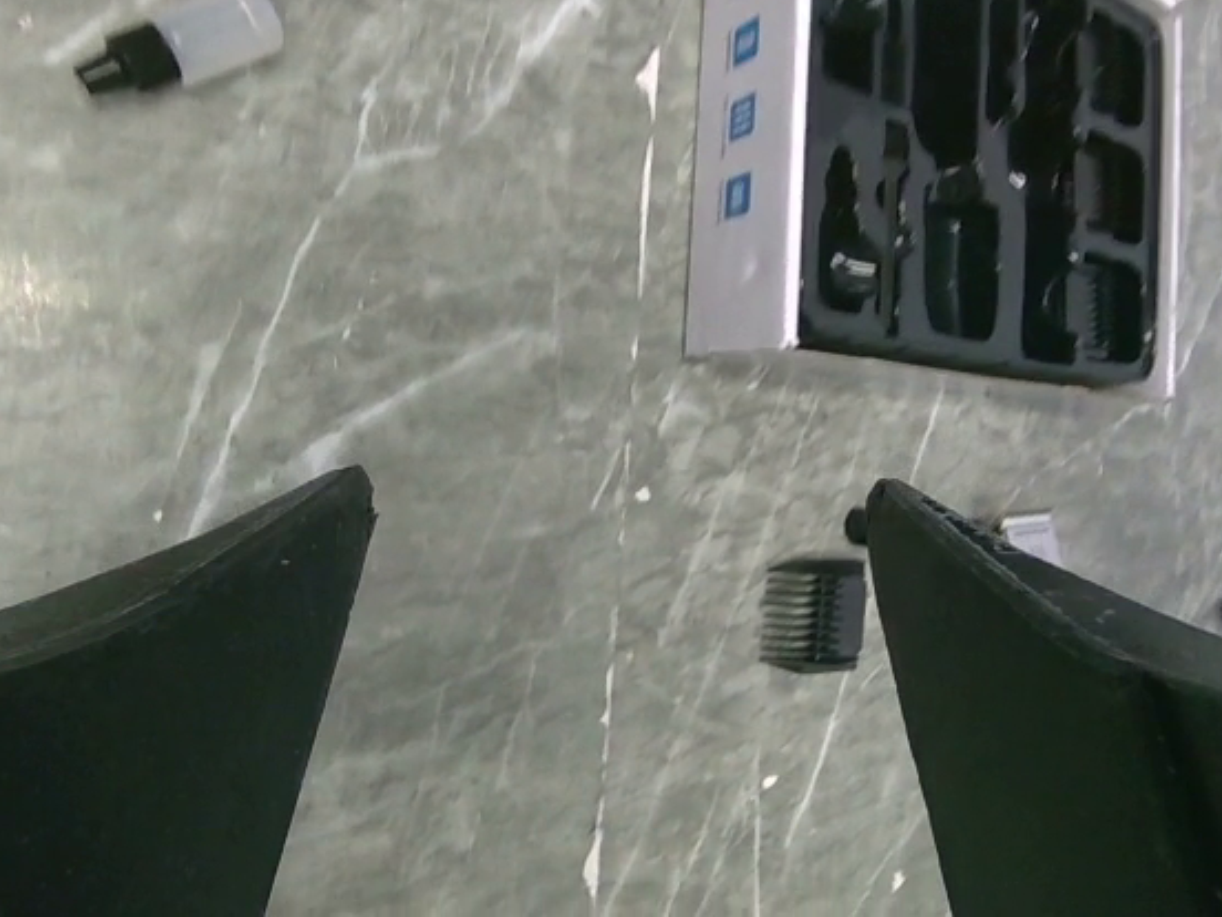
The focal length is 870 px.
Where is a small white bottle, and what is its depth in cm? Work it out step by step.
Pixel: (226, 29)
Endpoints: (85, 84), (275, 10)
Size in pixels = sqrt((275 - 85)**2 + (84 - 10)**2) = 204 px
Real size ~ 5.4 cm
Distance from the camera = focal length * real size / size in pixels = 870 * 5.4 / 204 = 23.0 cm
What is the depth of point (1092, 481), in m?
0.513
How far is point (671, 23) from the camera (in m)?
0.345
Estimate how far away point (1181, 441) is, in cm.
57.5
